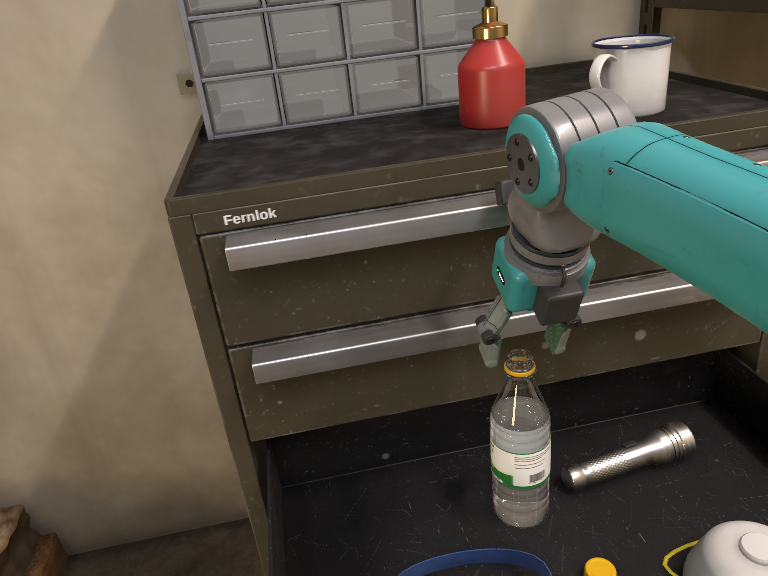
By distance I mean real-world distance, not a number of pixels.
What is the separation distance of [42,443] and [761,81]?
1485mm

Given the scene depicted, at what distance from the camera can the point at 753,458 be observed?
769mm

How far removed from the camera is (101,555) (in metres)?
1.307

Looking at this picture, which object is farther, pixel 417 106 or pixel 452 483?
pixel 417 106

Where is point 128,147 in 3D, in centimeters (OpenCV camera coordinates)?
(-40.2, -22.1, 99.3)

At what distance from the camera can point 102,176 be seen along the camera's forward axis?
1.005 meters

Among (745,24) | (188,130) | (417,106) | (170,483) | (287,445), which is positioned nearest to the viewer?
(287,445)

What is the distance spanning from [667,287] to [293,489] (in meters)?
0.508

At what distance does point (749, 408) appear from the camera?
2.630 ft

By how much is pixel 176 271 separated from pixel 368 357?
0.570 metres

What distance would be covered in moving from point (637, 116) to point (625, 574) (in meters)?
0.492

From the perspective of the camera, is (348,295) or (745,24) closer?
(348,295)

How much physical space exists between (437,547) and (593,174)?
1.587 ft

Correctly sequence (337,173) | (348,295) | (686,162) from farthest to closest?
(348,295) > (337,173) > (686,162)

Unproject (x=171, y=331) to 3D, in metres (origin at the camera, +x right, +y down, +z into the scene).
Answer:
(-0.384, 0.079, 1.141)

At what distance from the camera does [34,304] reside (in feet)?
3.524

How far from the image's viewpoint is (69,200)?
1.012 metres

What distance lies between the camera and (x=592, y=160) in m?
0.377

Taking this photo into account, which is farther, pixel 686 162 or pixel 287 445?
pixel 287 445

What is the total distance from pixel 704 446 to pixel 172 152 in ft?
2.879

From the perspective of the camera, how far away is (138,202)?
1.032m

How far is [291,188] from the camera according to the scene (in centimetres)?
59.5

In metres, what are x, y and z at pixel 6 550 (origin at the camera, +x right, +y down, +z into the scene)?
(-0.698, 0.485, 1.166)
